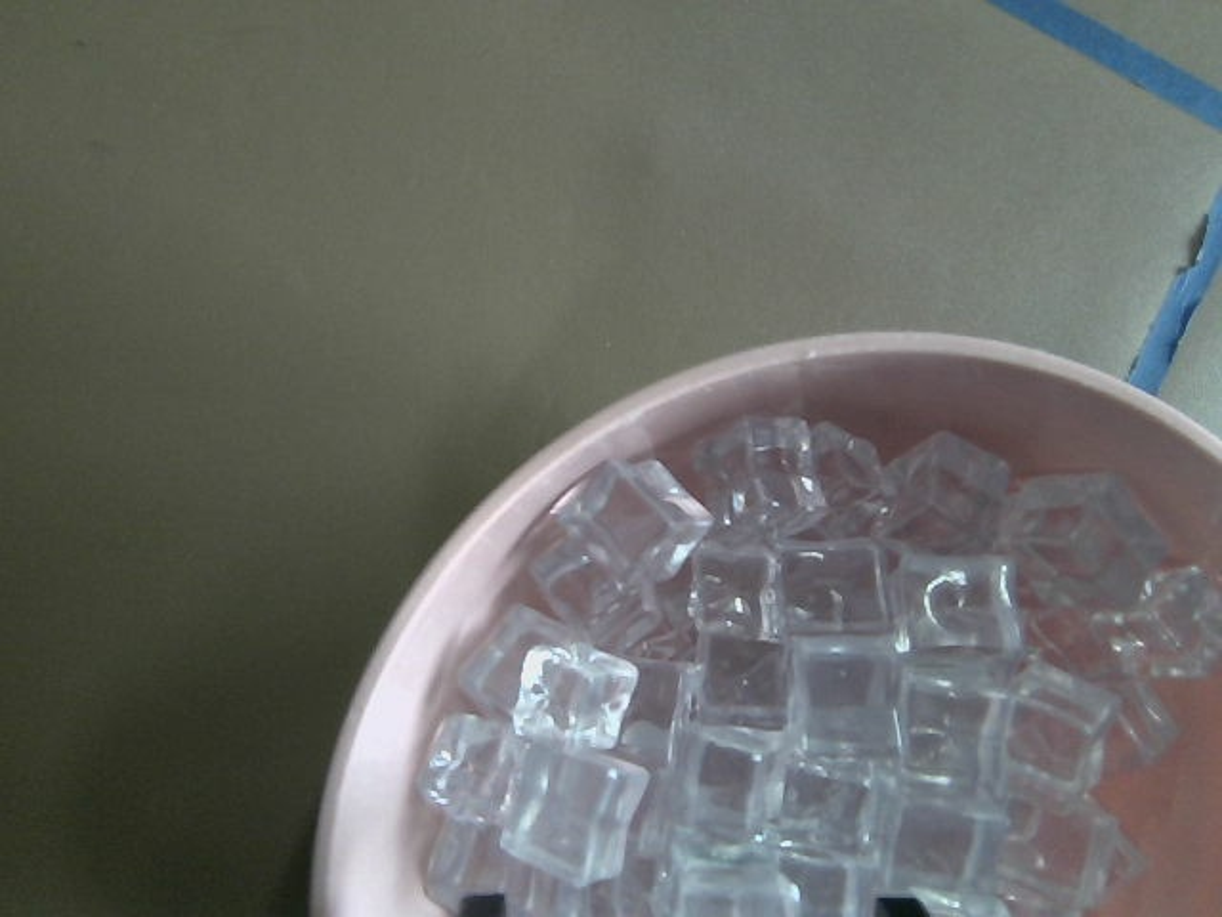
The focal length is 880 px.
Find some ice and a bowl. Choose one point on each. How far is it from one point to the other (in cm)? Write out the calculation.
Ice: pixel (575, 692), depth: about 18.9 cm
Bowl: pixel (1045, 411), depth: about 17.1 cm
Offset across the image: about 10.9 cm
Depth offset = 18.9 - 17.1 = 1.8 cm
Distance = sqrt(offset across the image^2 + depth offset^2) = sqrt(10.9^2 + 1.8^2) = 11.0 cm
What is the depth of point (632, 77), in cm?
24.8
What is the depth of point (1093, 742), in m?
0.198
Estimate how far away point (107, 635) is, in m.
0.246
